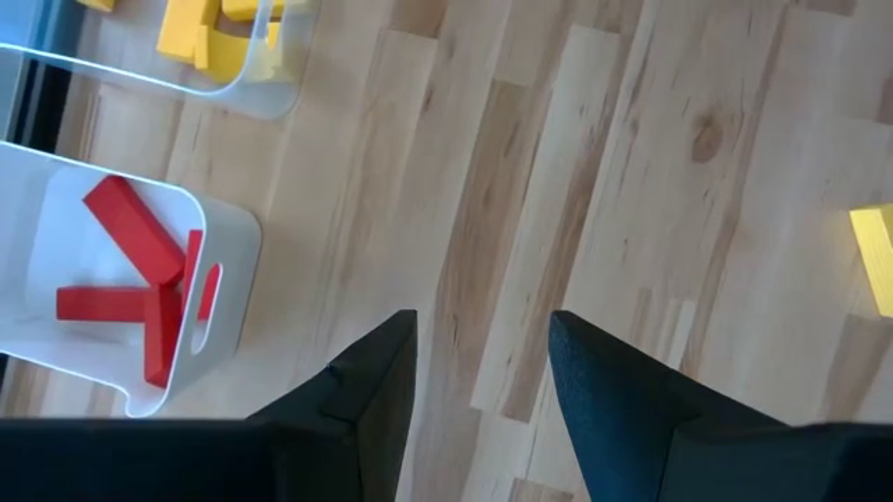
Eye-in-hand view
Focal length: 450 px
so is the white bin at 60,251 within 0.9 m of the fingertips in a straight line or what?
yes
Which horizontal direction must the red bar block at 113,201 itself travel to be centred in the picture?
right
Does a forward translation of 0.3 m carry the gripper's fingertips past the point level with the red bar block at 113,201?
yes
